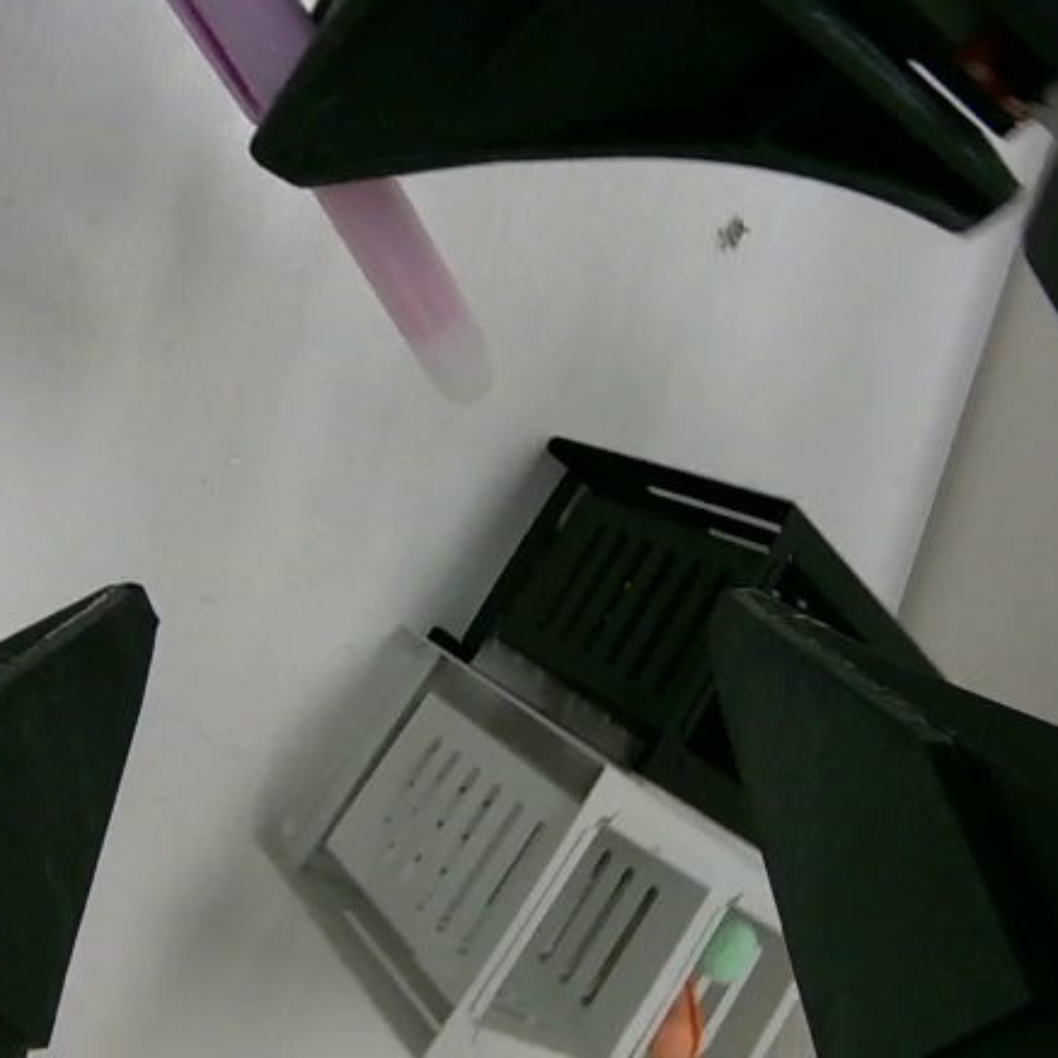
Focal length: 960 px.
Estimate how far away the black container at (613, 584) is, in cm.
33.2
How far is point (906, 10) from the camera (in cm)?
13.1
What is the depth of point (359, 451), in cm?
37.0
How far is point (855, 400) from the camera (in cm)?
54.2
